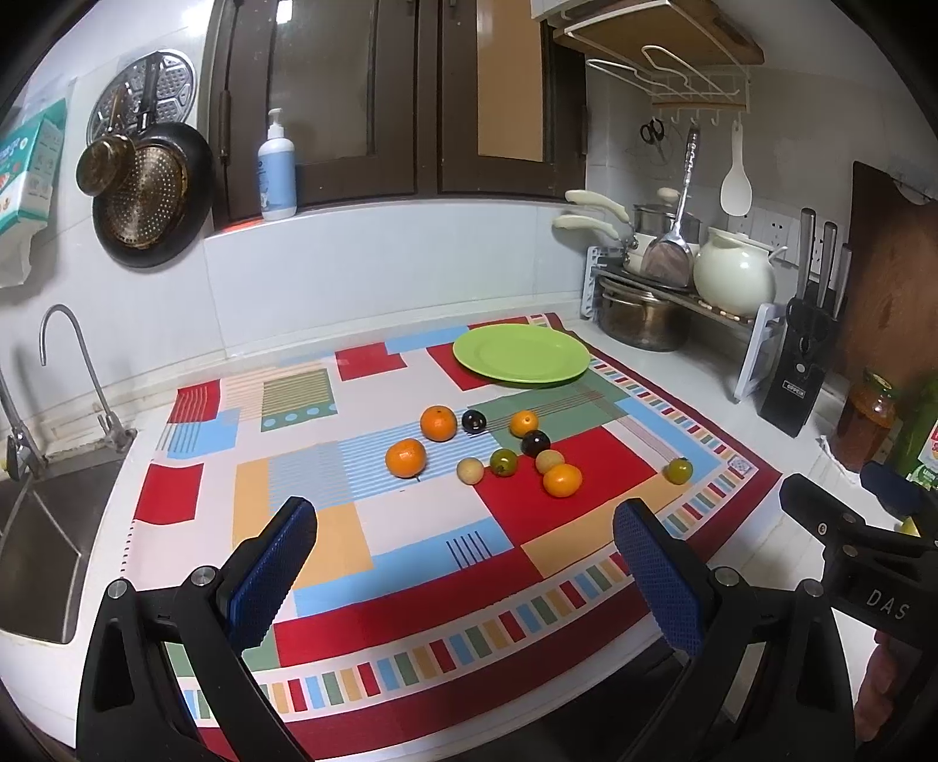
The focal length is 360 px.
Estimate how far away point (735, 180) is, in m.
0.413
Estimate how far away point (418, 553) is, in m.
0.273
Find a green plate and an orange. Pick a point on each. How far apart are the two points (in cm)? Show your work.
Green plate: at (516, 353), depth ≈ 58.9 cm
Orange: at (405, 459), depth ≈ 33.3 cm
Offset across the image ≈ 19.3 cm
Depth offset = 58.9 − 33.3 = 25.6 cm
Straight-line distance = √(offset across the image² + depth offset²) = √(19.3² + 25.6²) = 32.1 cm
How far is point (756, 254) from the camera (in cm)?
37.9
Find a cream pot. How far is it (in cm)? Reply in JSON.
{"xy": [734, 276], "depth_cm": 40.8}
